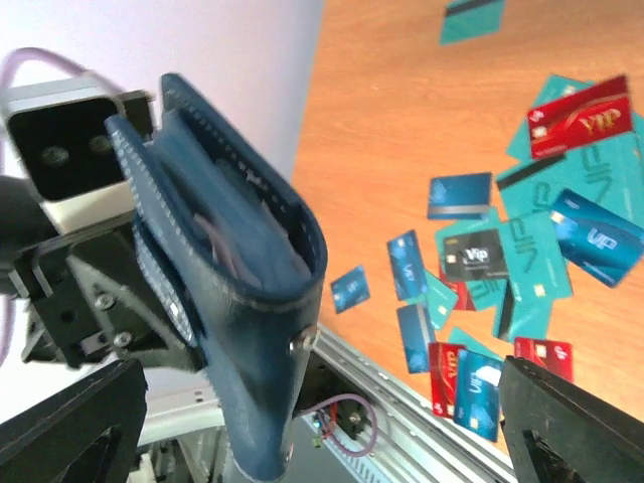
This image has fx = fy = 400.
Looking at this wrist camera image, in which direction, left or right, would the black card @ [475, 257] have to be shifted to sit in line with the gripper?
left
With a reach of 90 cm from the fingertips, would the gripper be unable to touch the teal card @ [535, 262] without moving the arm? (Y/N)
N
